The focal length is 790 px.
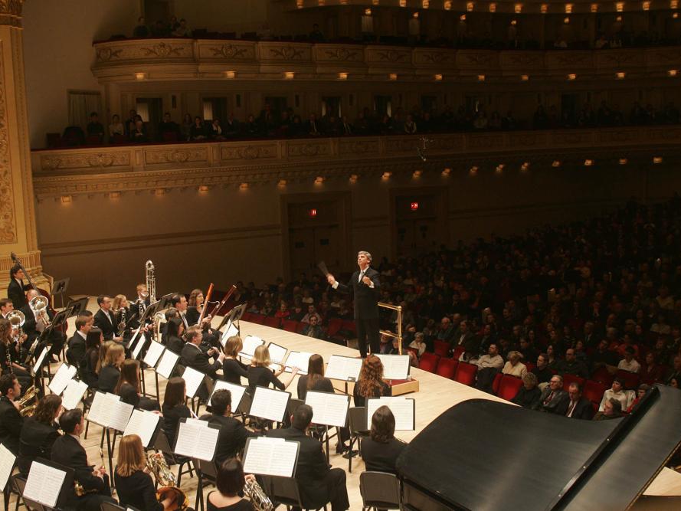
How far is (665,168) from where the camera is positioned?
28159 mm

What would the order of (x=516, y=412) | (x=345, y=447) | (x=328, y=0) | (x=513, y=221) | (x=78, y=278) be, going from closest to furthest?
(x=516, y=412), (x=345, y=447), (x=78, y=278), (x=328, y=0), (x=513, y=221)

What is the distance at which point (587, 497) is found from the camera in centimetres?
493

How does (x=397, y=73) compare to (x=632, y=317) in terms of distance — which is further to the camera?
(x=397, y=73)

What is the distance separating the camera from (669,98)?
27784 mm

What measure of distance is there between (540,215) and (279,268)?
10.00 metres

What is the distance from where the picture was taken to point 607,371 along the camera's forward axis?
438 inches

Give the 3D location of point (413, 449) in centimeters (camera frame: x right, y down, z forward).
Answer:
(56, 150, 611)

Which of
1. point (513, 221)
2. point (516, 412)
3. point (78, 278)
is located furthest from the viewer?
point (513, 221)

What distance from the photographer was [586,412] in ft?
29.4

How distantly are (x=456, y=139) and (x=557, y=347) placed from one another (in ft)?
40.5

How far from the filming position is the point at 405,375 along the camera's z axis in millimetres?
8889

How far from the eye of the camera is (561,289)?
15.5 m

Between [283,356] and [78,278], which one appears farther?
[78,278]

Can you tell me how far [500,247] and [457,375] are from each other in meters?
10.6

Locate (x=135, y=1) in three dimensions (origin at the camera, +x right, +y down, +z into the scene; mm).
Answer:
(-5168, -6382, 19864)

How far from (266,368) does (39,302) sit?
14.1ft

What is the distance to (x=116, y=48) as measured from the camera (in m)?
18.9

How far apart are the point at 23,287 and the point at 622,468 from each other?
10.4 meters

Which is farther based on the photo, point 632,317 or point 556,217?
point 556,217

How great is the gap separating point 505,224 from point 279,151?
9.51 metres

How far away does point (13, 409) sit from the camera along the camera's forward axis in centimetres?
691

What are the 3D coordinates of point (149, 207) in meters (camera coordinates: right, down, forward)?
(-4.76, -1.20, 19.70)
